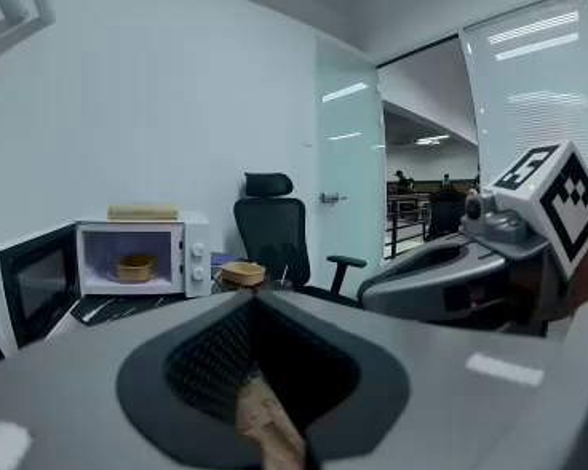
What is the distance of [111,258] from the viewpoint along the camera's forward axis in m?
0.818

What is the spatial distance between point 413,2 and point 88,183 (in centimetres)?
301.7

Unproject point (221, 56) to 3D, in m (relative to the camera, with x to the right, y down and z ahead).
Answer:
(-0.445, -1.121, 1.207)

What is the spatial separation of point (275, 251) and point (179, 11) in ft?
5.420

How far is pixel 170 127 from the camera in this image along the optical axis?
1134mm

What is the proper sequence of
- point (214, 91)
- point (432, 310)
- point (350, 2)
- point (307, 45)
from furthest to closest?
point (350, 2), point (307, 45), point (214, 91), point (432, 310)

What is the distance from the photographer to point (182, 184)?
1245mm

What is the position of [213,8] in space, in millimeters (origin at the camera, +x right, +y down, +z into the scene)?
(-507, -1489, 1094)

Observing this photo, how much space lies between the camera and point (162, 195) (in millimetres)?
1191

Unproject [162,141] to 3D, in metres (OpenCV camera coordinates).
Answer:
(-0.724, -0.494, 1.128)

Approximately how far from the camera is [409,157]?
3.847m

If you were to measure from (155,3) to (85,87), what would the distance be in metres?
0.712

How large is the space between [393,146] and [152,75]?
3.644 metres

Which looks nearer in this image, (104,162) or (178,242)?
(178,242)

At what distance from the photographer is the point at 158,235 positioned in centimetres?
89.1

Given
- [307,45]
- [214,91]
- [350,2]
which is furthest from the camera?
[350,2]

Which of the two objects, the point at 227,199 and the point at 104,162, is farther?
the point at 227,199

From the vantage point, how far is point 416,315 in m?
0.162

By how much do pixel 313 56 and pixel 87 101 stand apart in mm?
1685

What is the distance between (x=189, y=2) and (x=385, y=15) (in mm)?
1952

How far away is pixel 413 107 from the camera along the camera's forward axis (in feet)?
9.380

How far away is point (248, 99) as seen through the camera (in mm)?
1373

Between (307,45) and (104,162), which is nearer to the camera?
(104,162)
